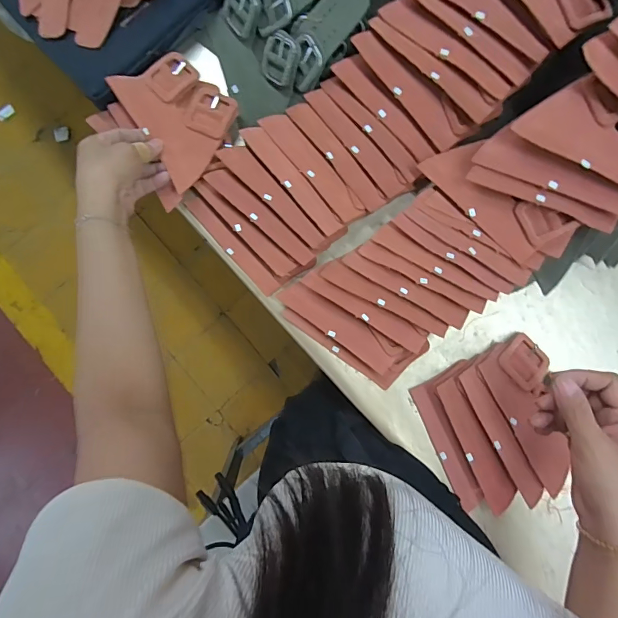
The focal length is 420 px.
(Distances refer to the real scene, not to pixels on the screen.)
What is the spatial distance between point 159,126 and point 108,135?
0.058 m

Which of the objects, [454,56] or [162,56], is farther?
[162,56]

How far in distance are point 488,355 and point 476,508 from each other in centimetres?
16.6

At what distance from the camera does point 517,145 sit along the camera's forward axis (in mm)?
378

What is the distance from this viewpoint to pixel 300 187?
0.443 metres

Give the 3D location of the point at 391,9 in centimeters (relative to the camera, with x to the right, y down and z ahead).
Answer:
(7.8, -28.3, 39.5)

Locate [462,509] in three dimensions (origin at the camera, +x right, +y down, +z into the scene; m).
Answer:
(0.164, 0.214, 0.445)

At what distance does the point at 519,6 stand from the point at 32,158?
1410 millimetres

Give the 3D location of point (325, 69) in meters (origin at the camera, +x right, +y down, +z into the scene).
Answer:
(0.017, -0.252, 0.439)

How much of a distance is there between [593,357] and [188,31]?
0.574 metres

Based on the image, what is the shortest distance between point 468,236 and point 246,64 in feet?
1.029

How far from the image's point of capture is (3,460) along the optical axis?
4.204ft

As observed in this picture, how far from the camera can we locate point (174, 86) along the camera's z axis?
1.503 feet

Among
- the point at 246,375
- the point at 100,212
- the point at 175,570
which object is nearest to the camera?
the point at 175,570

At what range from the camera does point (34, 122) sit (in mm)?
1277

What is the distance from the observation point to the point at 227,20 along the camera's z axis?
1.530ft

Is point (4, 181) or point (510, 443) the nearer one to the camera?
point (510, 443)

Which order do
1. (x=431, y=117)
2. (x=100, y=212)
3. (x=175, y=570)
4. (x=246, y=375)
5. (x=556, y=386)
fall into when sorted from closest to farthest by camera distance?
(x=175, y=570) < (x=556, y=386) < (x=100, y=212) < (x=431, y=117) < (x=246, y=375)

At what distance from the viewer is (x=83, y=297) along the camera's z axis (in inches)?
14.18

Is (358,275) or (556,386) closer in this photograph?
(556,386)

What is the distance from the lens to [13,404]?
4.195ft

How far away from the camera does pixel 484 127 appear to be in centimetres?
43.8

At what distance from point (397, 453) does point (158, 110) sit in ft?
1.494
